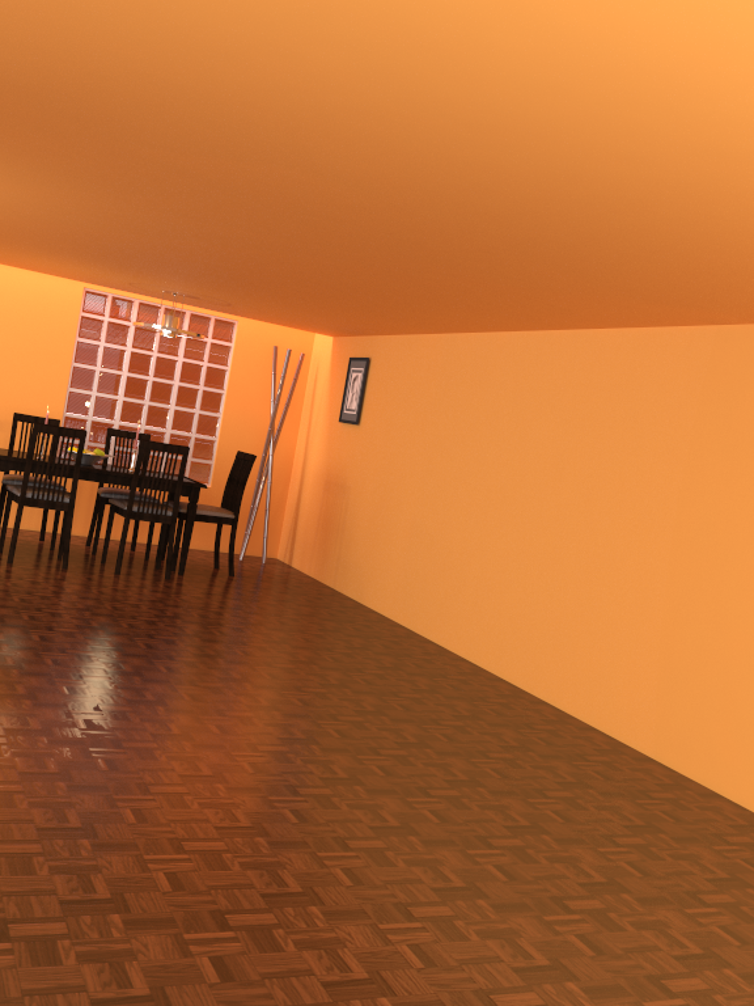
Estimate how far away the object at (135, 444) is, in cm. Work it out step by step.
Opposite edges: (139, 421), (131, 469)
Actual span ~ 30.8 cm
Span in pixels = sqrt((139 - 131)**2 + (469 - 421)**2) = 49 px
Focal length ~ 1160 px
Distance from the camera = focal length * actual span / span in pixels = 1160 * 30.8 / 49 = 729.1 cm
